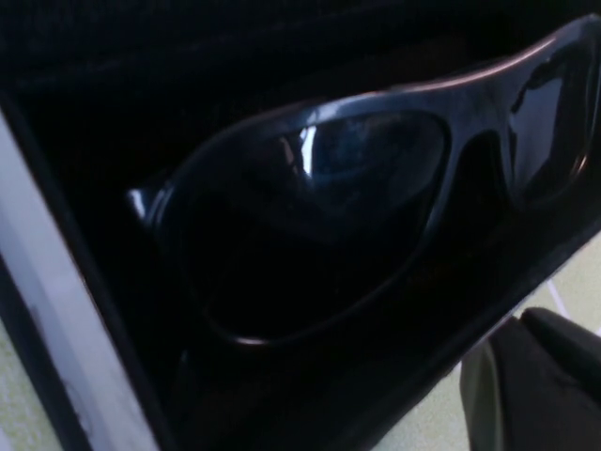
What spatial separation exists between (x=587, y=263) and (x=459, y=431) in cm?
7.4

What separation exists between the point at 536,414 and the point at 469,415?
3.8cm

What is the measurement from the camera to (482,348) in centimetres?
10.0

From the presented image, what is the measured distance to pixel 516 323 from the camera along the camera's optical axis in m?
0.103

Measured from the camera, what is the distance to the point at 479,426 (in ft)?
0.337

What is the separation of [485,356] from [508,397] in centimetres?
1.9

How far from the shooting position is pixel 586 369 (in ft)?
0.286

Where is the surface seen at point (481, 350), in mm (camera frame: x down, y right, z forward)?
(21, 32, 101)

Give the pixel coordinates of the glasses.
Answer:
(310, 216)

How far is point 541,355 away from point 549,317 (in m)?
0.017

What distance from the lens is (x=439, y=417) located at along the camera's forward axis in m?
0.118

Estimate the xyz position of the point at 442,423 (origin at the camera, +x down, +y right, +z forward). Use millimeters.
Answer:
(39, 30, 118)

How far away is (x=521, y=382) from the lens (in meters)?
0.084

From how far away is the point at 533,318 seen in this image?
0.344 ft

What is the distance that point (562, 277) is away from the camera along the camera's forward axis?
0.155 m
